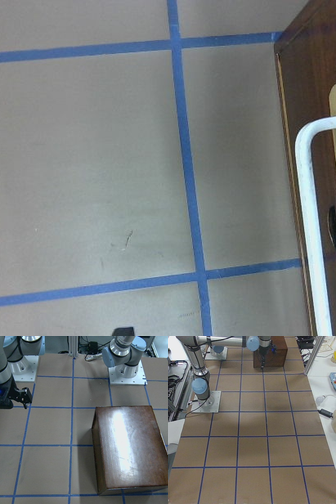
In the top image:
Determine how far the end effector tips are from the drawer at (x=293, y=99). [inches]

9.9 inches.

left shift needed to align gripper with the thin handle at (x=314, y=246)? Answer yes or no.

No.

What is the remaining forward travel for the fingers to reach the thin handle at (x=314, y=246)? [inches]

4.0 inches.

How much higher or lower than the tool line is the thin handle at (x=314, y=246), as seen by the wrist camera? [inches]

Up: 0.5 inches.

